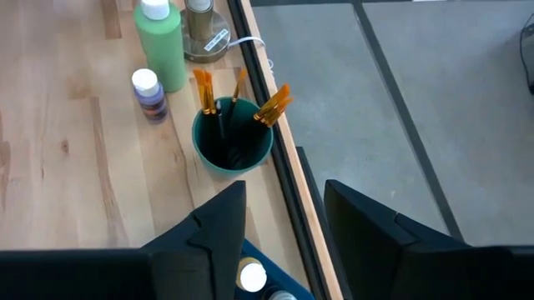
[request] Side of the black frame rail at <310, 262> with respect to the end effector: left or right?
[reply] Right.
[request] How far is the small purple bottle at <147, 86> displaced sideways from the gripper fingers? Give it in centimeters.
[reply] Left: 14.6 centimeters.
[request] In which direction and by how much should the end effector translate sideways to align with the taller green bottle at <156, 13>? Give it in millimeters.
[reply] Left: 125 millimeters.
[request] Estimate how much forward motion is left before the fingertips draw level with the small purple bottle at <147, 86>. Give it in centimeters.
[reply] About 22.0 centimeters.
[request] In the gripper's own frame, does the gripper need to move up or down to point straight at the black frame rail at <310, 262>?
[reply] Down.
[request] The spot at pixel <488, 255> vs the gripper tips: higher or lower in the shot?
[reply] Lower.
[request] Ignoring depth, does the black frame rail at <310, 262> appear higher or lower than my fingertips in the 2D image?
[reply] Lower.
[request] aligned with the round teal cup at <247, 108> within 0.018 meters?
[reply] No.
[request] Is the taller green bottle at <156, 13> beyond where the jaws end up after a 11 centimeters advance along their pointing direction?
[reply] Yes.
